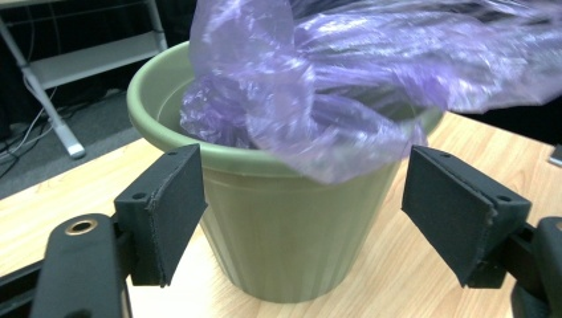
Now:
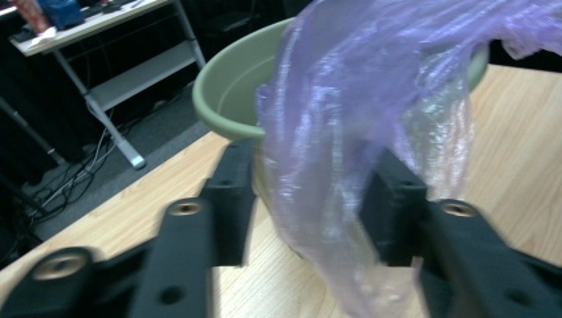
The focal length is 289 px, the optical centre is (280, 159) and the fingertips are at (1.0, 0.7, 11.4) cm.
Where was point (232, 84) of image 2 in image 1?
[177, 88]
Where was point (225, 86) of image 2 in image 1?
[169, 90]
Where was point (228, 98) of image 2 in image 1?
[169, 103]
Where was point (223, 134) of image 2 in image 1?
[152, 142]
